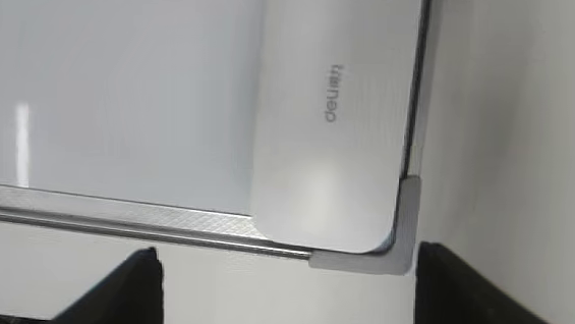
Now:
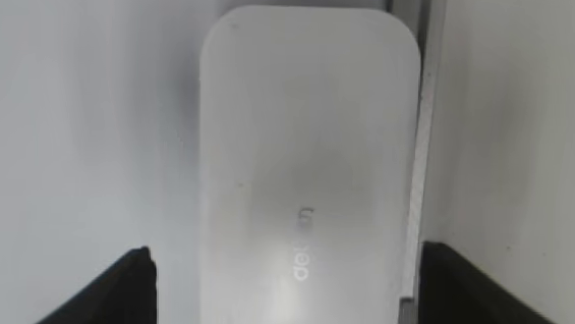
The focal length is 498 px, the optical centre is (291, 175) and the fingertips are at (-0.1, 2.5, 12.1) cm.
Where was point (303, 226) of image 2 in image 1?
[333, 80]
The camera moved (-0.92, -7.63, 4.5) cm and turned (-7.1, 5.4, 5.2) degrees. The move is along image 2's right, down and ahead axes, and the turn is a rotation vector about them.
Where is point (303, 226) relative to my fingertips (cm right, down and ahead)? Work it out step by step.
Match in image 1: (333, 80)
Lens distortion: small
With the camera's turn undone = (333, 80) rotated by (7.1, -5.4, -5.2) degrees = (275, 13)
Parallax in y = 13 − 226 = -213 px
Pixels from centre = 13 − 175 = -162 px
Depth = (focal length × move down − pixels from centre × move ahead) ÷ parallax = (498 × (-7.63) − (-162) × 4.5) ÷ (-213) = (-3799.74 − (-729)) ÷ (-213) = -3070.74 ÷ (-213) = 14.4 cm
Right of the camera = (x − centre x) × depth ÷ focal length = (303 − 291) × 14.4 ÷ 498 = 0.3 cm
Down from the camera = (y − centre y) × depth ÷ focal length = (226 − 175) × 14.4 ÷ 498 = 1.5 cm
From the fingertips = (right, down, depth) − fingertips = (0.3, 1.5, 14.4) − (-0.1, 2.5, 12.1) = (0.4, -1.0, 2.3) cm
Would closing now pinch that exact spot? no
